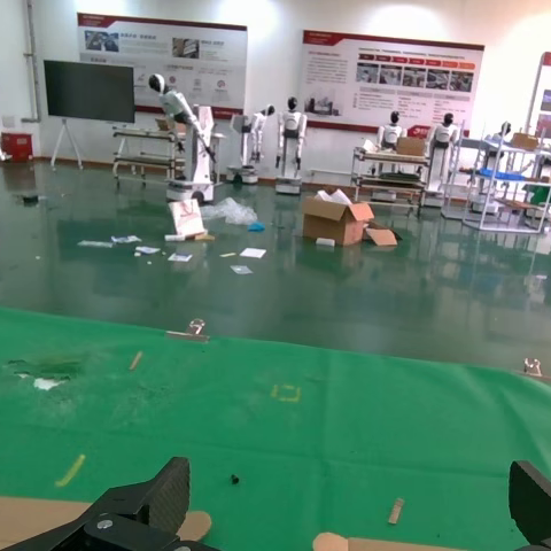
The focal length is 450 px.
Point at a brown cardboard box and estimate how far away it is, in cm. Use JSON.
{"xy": [332, 220], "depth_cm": 422.3}
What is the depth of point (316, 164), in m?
6.82
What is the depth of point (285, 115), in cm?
633.9
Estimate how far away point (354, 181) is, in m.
6.37
